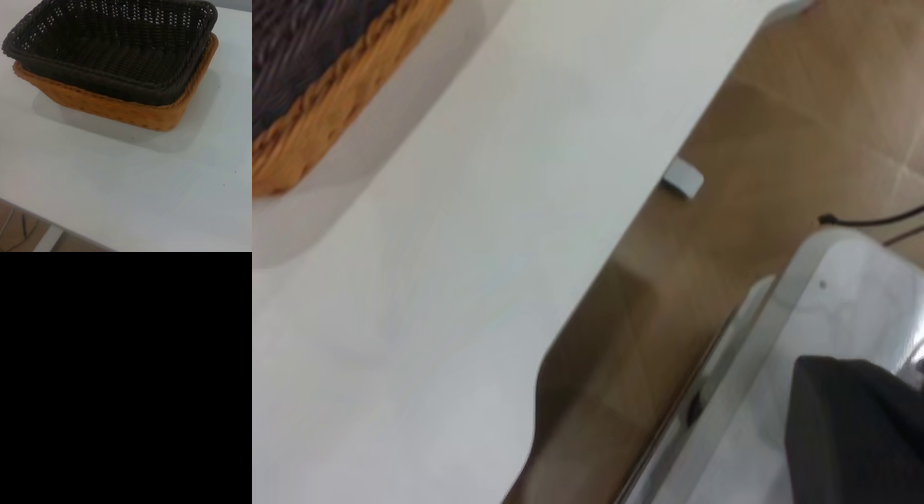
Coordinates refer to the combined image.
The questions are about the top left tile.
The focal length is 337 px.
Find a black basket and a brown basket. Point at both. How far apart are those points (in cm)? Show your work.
Black basket: at (118, 41), depth ~ 66.0 cm
Brown basket: at (124, 110), depth ~ 49.6 cm
Difference in the image plane ~ 14.3 cm
Depth difference = 66.0 - 49.6 = 16.4 cm
Distance = sqrt(difference in the image plane**2 + depth difference**2) = sqrt(14.3**2 + 16.4**2) = 21.8 cm
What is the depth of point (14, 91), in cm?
62.7
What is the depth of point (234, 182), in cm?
47.6
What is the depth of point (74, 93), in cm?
50.3
